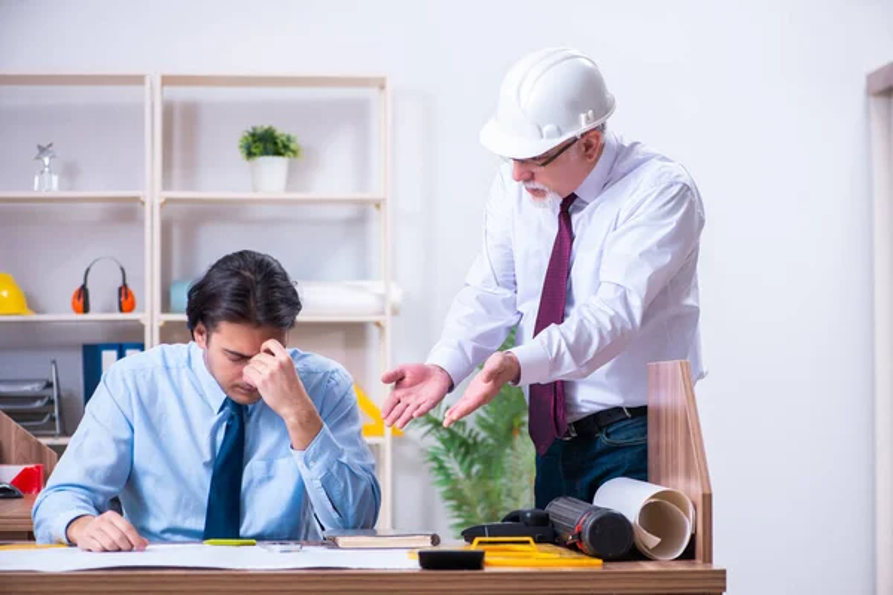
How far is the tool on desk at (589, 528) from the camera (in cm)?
364.6
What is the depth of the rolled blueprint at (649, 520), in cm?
372.9
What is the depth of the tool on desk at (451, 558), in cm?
340.5
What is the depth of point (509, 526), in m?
3.828
